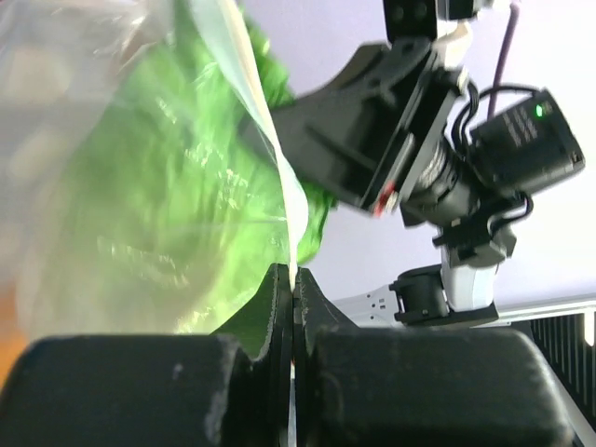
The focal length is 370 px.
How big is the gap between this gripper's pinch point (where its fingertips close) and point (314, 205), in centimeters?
6.0

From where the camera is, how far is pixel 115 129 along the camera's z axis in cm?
13.8

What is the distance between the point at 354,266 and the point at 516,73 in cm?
53.1

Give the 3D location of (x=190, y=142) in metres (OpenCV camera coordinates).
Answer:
(-0.039, -0.029, 0.130)

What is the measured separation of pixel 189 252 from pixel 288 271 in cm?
3.7

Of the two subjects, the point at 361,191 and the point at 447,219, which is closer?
the point at 361,191

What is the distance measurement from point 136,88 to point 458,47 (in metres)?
0.193

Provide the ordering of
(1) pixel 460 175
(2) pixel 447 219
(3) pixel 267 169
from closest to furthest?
(3) pixel 267 169 < (1) pixel 460 175 < (2) pixel 447 219

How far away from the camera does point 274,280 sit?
0.387ft

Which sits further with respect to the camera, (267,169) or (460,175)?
(460,175)

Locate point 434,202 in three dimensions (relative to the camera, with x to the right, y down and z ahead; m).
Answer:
(0.099, -0.017, 0.266)

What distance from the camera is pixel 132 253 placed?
13.8cm

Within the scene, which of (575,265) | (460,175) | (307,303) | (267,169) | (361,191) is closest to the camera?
(307,303)

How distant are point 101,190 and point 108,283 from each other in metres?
0.036

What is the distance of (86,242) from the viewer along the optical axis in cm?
14.3

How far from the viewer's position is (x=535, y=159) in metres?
0.238

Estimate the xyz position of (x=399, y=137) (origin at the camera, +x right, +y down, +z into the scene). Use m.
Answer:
(0.057, -0.049, 0.204)

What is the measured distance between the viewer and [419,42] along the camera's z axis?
20.4 cm

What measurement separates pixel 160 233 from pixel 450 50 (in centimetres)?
19.9

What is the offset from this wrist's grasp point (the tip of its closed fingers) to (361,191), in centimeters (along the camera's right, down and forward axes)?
(3.9, -3.8, 5.8)

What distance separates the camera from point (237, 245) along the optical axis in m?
0.130

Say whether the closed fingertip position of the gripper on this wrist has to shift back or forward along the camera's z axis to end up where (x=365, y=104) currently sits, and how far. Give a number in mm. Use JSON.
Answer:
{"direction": "forward", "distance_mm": 52}

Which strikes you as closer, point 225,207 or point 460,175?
point 225,207

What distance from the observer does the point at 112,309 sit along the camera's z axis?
139mm

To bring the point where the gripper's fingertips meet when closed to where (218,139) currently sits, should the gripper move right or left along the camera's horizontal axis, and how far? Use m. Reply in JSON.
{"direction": "left", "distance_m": 0.025}

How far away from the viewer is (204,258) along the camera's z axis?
13.2 cm

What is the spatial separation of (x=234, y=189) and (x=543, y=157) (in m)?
0.213
